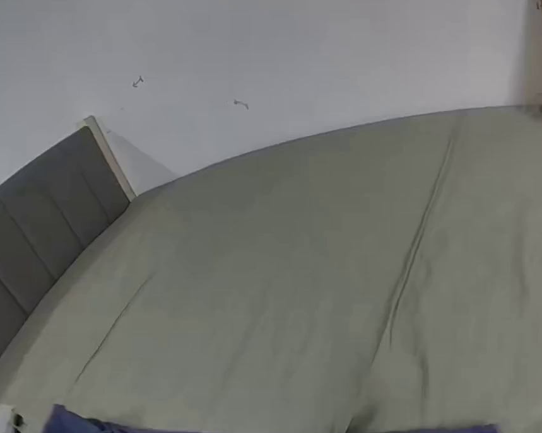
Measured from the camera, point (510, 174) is 522 millimeters away.
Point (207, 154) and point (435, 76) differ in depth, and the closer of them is point (435, 76).
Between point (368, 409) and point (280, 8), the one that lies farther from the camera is point (280, 8).
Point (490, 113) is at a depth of 849 millimeters.
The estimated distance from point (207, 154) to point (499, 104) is 963 millimeters.
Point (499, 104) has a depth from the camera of 903 millimeters.
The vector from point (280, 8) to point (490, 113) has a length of 662 millimeters.
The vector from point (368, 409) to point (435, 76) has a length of 969 millimeters.
